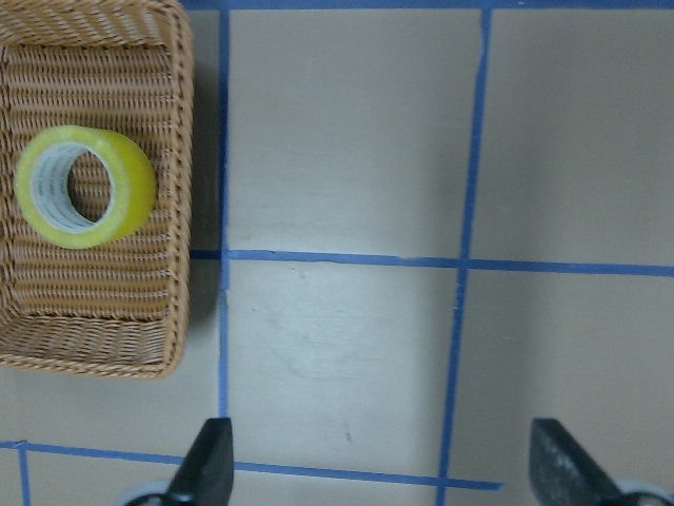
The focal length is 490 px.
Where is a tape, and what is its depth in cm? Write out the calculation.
Position in the image: (47, 158)
Edge pixels: (85, 128), (85, 248)
Size in pixels = 248 − 128 = 120 px
Real size ≈ 10.8 cm
Distance from the camera = focal length × real size ÷ size in pixels = 490 × 10.8 ÷ 120 = 44.1 cm
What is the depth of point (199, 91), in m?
0.470
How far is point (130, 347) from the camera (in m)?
0.485
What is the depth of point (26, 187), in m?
0.445
